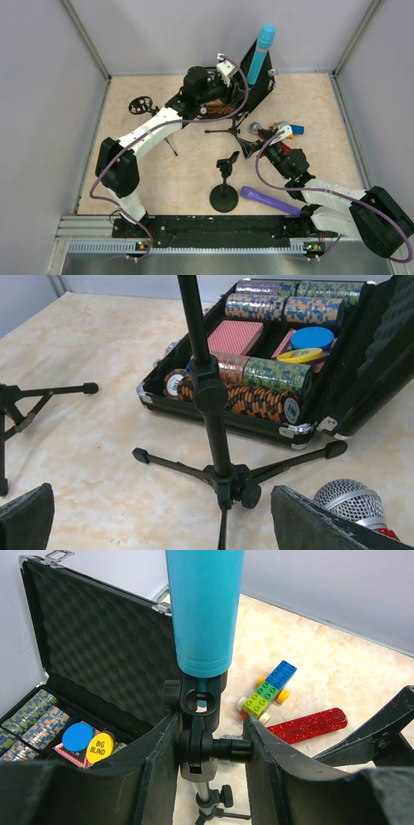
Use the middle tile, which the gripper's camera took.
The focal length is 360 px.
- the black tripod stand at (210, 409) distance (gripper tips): 9.1cm
